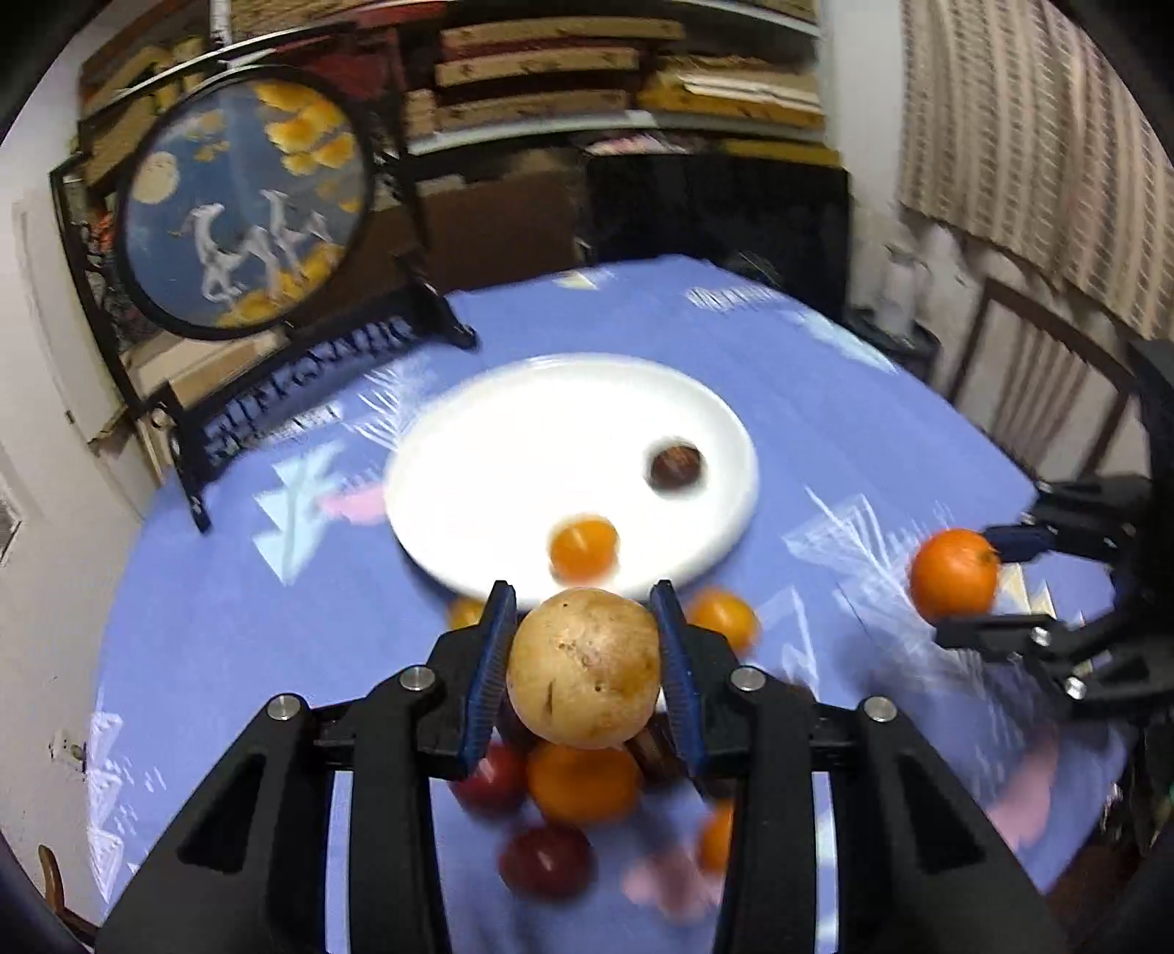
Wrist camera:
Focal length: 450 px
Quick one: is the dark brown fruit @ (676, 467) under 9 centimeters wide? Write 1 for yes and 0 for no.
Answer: 1
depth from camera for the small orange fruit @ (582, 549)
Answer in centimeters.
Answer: I'd estimate 23.7 centimeters.
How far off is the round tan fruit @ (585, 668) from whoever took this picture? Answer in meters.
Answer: I'd say 0.096 meters.
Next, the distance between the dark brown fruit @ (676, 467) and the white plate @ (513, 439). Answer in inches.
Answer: About 5.5 inches apart.
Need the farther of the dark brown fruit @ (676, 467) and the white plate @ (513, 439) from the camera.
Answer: The more distant is the white plate.
